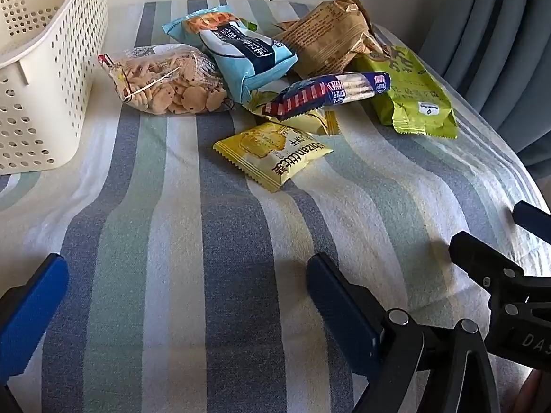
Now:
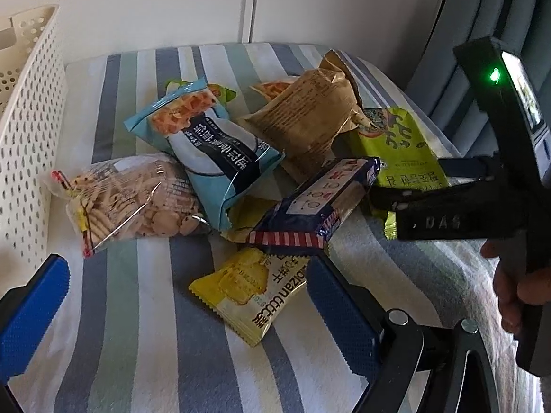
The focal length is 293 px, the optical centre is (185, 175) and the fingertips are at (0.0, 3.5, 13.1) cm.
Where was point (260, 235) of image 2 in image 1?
[276, 105]
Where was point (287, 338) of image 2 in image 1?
[306, 188]
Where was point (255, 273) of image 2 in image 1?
[273, 137]
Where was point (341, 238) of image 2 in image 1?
[351, 133]
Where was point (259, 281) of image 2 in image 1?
[277, 142]
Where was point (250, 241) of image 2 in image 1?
[267, 110]
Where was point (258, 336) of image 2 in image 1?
[278, 183]
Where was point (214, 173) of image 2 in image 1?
[237, 55]
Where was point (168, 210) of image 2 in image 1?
[197, 85]
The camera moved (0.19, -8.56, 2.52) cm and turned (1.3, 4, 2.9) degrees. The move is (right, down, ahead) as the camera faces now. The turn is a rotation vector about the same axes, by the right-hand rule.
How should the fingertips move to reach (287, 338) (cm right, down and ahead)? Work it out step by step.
In image 1: (306, 188)
Lens distortion: too large to triangulate
Estimated depth ≈ 14.0 cm
Right of the camera ≈ 5.8 cm
Down from the camera ≈ 9.2 cm
Offset = (right, down, depth) - fingertips = (5.8, 9.2, 14.0) - (0.0, 3.5, 13.1) = (5.8, 5.7, 0.9) cm
If I closed now, would that point be between the fingertips? no
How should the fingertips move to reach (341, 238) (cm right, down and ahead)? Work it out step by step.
In image 1: (351, 133)
Lens distortion: too large to triangulate
Estimated depth ≈ 20.2 cm
Right of the camera ≈ 12.2 cm
Down from the camera ≈ 4.9 cm
Offset = (right, down, depth) - fingertips = (12.2, 4.9, 20.2) - (0.0, 3.5, 13.1) = (12.2, 1.4, 7.1) cm
If I closed now, would that point be between the fingertips? no
